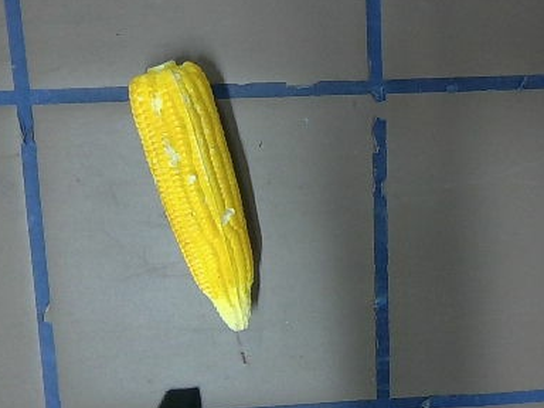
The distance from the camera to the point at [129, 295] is 48.9 cm.
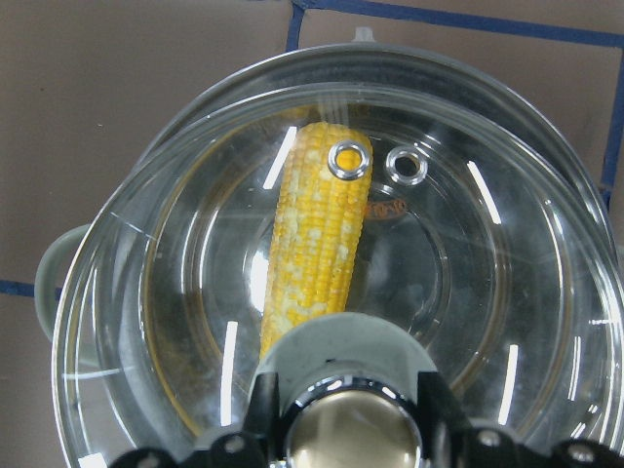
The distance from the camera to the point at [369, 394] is 13.4 cm.
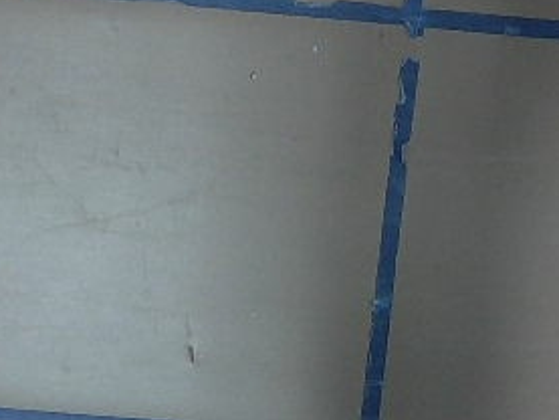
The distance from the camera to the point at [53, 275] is 51.0 cm.
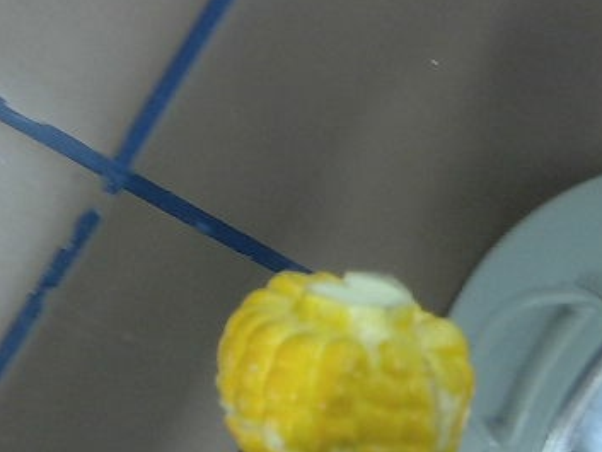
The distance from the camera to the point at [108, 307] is 39.9 cm.
